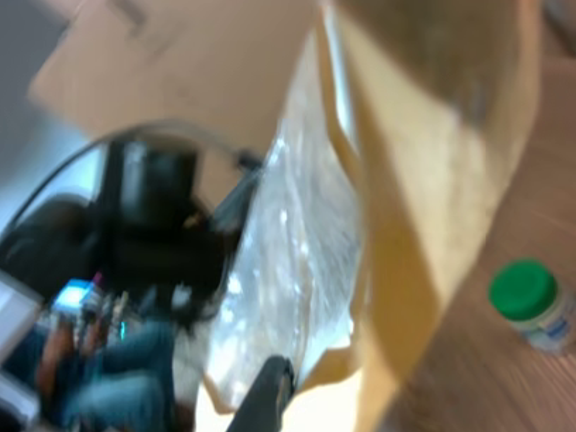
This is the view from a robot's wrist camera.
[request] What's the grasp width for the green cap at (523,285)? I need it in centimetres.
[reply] ~6.3cm
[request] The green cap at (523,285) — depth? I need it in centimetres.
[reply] ~46.1cm
